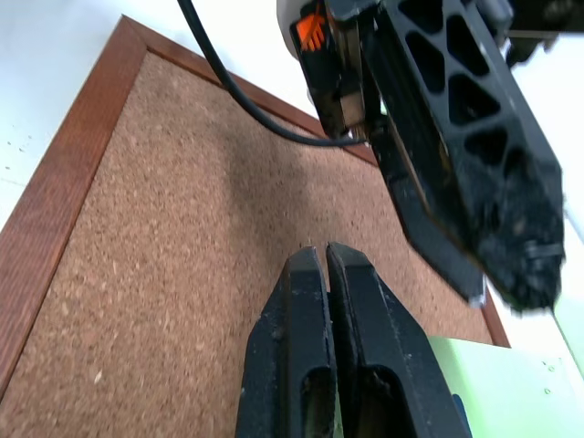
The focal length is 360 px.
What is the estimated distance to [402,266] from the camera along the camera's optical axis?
8.99 inches

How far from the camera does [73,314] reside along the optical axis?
109 mm

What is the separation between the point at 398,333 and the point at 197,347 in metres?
0.084

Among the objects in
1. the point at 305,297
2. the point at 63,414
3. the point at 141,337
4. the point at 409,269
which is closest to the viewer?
the point at 305,297

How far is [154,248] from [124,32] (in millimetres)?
125

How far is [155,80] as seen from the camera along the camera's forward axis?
184mm

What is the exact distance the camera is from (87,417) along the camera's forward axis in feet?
0.323

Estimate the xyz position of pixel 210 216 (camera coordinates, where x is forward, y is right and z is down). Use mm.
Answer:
(160, -34, -1)

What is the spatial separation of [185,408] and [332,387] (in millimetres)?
74

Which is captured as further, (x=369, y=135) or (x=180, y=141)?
(x=180, y=141)

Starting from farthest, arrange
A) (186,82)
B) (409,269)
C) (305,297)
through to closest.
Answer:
(409,269)
(186,82)
(305,297)

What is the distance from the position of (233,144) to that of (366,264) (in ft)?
0.439

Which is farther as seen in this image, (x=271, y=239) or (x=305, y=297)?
(x=271, y=239)

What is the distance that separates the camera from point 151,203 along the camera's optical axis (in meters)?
0.145

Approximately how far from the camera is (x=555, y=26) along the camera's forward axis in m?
0.105

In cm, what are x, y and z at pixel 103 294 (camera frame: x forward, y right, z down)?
(11.7, -6.0, 2.4)

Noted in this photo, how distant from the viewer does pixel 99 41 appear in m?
0.180

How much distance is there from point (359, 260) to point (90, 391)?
0.280 feet

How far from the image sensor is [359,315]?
0.220 ft

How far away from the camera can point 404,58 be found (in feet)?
0.278

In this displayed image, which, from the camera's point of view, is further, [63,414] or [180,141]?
[180,141]

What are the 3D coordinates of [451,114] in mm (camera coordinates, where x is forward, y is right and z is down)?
(80, 37, -24)

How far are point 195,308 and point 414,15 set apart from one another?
0.116 m
